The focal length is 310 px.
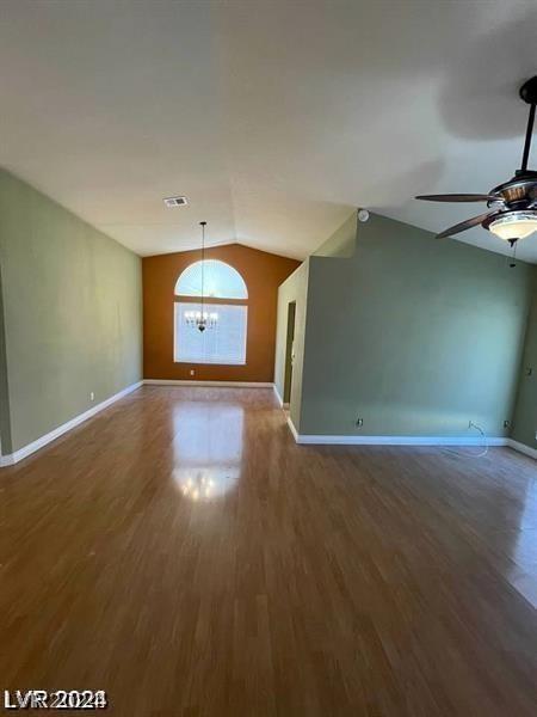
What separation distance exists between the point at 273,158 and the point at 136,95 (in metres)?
1.37

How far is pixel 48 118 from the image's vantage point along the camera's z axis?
7.93 feet

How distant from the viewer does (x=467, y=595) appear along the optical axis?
1.96 m

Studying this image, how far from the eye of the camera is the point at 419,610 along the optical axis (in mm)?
1838

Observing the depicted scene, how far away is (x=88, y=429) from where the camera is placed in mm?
4523

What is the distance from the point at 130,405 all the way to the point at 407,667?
540 cm

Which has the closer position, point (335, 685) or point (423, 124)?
point (335, 685)

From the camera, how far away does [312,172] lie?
3.35 metres

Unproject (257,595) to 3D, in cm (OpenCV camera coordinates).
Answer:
(-7, 140, 186)

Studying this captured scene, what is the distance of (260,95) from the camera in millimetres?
2311

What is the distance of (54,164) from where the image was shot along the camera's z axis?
307cm

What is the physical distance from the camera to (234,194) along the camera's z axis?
14.2 ft

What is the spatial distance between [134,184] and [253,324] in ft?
14.1

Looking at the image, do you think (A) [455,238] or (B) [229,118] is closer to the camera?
(B) [229,118]

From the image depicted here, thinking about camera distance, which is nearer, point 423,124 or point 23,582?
point 23,582

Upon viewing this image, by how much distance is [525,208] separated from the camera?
73.8 inches

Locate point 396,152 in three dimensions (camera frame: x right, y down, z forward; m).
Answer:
(1.13, -1.81, 2.76)

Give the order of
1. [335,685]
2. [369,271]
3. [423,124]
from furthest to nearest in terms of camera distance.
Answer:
1. [369,271]
2. [423,124]
3. [335,685]

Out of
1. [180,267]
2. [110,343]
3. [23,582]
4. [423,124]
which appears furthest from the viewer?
[180,267]

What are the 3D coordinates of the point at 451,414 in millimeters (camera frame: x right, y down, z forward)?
(2629, 796, 4516)

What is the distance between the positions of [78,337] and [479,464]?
18.8ft

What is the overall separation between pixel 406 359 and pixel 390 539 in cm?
254

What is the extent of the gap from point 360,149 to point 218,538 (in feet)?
11.3
